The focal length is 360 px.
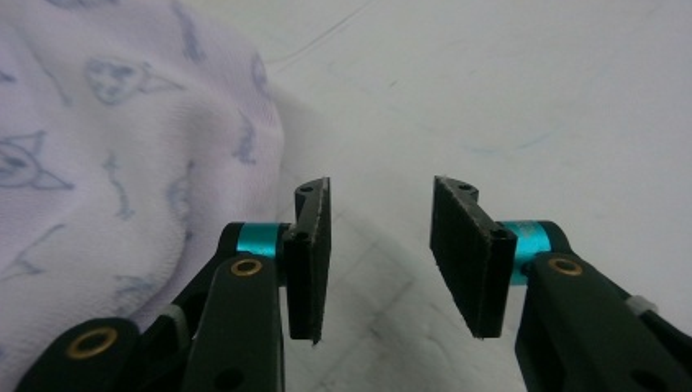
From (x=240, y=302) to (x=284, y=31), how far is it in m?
0.20

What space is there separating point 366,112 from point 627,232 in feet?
0.38

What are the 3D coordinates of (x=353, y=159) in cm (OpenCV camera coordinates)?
(0.3, -1.6, 16.1)

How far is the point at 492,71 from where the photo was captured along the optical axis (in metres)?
0.18

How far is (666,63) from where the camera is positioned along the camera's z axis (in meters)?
0.17

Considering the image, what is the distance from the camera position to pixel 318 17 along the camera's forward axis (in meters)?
0.22

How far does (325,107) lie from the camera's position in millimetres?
179

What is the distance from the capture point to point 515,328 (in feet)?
0.39

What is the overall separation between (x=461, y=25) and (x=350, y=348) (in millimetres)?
180

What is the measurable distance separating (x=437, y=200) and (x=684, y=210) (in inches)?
4.14

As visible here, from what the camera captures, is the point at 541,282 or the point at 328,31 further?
the point at 328,31

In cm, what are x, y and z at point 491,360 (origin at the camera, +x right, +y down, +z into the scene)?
(4.7, 5.3, 11.5)

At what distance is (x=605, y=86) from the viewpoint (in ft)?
0.55

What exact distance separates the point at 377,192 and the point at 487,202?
0.04 m

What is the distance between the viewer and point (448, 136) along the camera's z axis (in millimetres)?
162

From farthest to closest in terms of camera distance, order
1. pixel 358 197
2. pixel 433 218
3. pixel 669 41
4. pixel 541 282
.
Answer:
pixel 669 41 > pixel 358 197 > pixel 433 218 > pixel 541 282

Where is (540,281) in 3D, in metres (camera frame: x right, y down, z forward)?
(0.037, 0.016, 0.067)

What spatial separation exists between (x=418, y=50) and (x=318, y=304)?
0.532 ft

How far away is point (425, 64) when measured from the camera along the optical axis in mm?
187

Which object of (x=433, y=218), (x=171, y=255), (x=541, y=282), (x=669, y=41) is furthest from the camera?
(x=669, y=41)

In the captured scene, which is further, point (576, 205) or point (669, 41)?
point (669, 41)

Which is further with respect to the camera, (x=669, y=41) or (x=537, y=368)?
(x=669, y=41)

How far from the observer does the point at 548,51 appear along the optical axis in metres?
0.18
